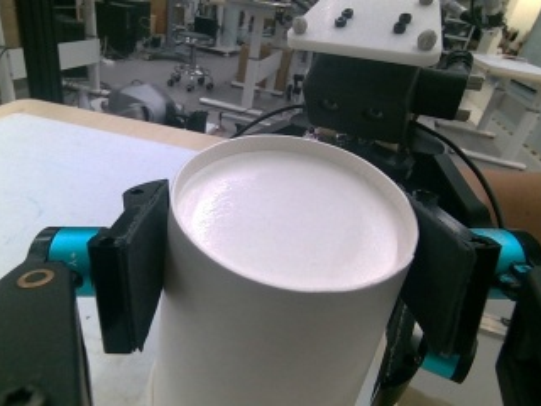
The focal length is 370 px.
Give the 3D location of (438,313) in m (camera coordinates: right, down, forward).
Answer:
(0.036, 0.024, 0.083)

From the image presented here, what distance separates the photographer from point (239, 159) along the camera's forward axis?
0.108 meters

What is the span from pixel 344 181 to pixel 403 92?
56mm

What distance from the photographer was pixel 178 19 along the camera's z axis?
14.694 ft

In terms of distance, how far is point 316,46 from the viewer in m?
0.136

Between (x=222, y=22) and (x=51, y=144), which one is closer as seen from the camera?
(x=51, y=144)

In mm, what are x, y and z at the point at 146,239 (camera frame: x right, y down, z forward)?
(-27, 8, 79)

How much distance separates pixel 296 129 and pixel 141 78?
330.7 centimetres

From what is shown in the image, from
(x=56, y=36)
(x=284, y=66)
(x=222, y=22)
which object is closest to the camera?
(x=56, y=36)

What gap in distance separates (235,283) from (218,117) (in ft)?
7.910

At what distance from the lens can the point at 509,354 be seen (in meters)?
0.074

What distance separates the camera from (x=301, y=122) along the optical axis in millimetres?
185

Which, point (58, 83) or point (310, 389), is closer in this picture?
point (310, 389)

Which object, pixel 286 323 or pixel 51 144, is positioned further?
pixel 51 144

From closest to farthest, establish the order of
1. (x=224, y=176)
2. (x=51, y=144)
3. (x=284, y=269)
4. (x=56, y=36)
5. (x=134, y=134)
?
(x=284, y=269), (x=224, y=176), (x=51, y=144), (x=134, y=134), (x=56, y=36)

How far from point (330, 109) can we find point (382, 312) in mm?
96

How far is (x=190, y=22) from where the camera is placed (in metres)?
4.529

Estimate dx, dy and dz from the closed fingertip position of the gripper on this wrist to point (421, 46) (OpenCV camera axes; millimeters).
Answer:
(48, -58, 8)

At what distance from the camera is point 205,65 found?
393.3 cm

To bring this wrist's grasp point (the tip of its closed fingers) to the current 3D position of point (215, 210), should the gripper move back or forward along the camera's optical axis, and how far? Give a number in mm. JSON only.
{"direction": "back", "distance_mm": 26}

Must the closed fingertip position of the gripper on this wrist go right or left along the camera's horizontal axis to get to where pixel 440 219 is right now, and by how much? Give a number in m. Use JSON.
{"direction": "right", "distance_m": 0.039}

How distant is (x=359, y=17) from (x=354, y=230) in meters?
0.089

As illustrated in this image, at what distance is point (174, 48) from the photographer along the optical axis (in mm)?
4185

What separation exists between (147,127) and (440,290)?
565 mm

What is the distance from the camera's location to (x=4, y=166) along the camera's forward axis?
0.381 meters

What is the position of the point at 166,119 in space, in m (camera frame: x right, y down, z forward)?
(-0.556, -0.446, 1.919)

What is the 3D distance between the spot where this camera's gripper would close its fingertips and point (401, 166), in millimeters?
74
